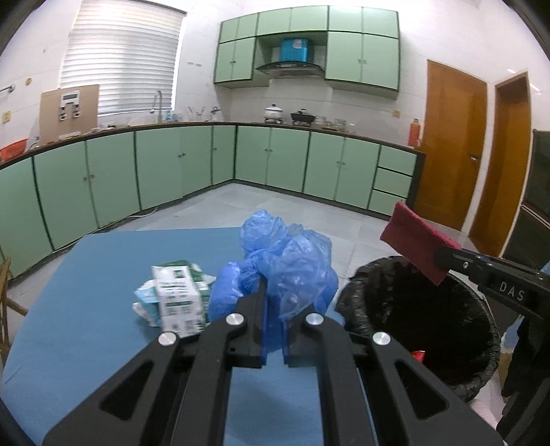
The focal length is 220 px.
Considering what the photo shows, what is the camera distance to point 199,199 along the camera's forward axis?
2126mm

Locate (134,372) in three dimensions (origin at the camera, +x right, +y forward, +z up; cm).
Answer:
(-4.5, 4.6, -4.8)

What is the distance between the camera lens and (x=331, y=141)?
2056 mm

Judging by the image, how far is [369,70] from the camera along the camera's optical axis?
5.467 feet

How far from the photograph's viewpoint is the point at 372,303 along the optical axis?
389mm

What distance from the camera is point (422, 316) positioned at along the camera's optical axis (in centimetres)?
39.1

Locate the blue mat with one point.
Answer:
[97,276]

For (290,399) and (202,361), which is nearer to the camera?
(202,361)

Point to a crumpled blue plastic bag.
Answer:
[283,262]

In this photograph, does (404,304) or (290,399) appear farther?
(404,304)

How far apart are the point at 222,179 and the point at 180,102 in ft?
3.775

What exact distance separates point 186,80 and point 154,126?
1.154m

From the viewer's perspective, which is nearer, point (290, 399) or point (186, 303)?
point (290, 399)

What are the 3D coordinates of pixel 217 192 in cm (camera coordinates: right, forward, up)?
(-64.4, 238.1, 34.5)

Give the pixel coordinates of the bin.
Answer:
[414,319]

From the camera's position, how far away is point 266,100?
2730mm

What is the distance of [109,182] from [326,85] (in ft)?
8.607

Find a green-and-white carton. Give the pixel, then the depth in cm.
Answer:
(178, 294), 23.6 cm

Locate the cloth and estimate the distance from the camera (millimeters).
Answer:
(419,247), 156 millimeters

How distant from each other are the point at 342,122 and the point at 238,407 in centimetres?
237.6

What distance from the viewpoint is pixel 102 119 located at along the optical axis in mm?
1369

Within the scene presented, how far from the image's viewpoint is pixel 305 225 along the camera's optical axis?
1802mm
